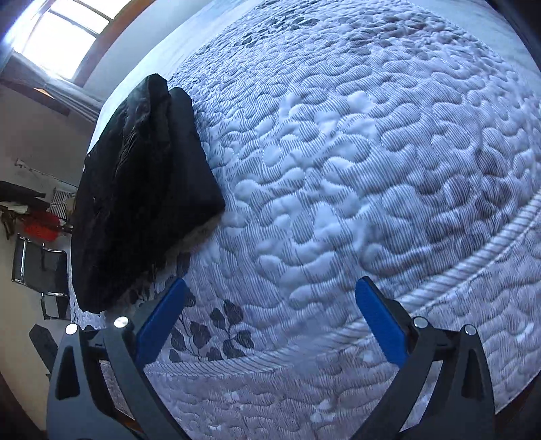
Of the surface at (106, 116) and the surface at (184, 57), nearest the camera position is the surface at (184, 57).
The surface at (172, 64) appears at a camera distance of 51.8 cm.
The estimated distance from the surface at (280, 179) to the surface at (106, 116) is 131.9 cm.
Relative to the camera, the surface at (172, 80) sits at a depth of 45.5 cm.
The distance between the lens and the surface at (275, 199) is 17.6 cm.
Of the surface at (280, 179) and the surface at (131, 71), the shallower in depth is the surface at (280, 179).
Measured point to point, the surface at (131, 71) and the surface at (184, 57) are 91.7 cm apart.
